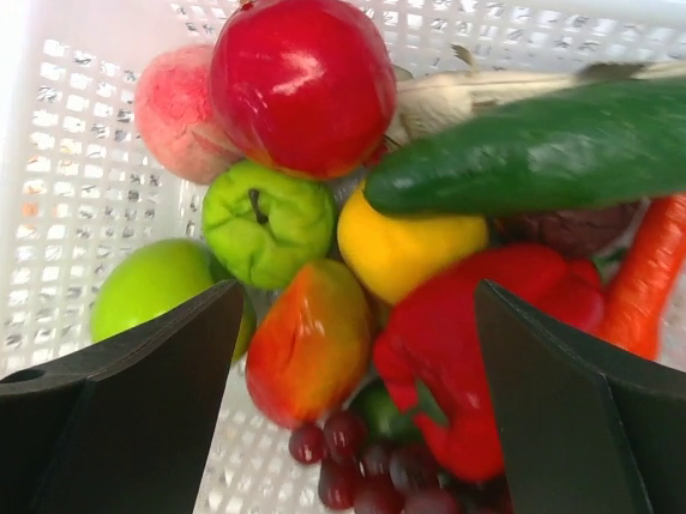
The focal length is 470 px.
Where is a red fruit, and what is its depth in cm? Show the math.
Pixel: (302, 85)
Endpoints: (214, 55), (393, 108)
Size in the image = √((393 − 214)² + (108 − 55)²) = 187 px
Physical size ≈ 7.1 cm
Distance = focal length × physical size / size in the image = 470 × 7.1 / 187 = 17.8 cm
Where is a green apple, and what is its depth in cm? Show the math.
Pixel: (169, 271)
Endpoints: (91, 311), (209, 252)
Size in the image = √((209 − 91)² + (311 − 252)²) = 132 px
Physical size ≈ 6.3 cm
Distance = focal length × physical size / size in the image = 470 × 6.3 / 132 = 22.4 cm
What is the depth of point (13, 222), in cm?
20.5
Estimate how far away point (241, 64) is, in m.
0.17
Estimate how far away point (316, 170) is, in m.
0.19
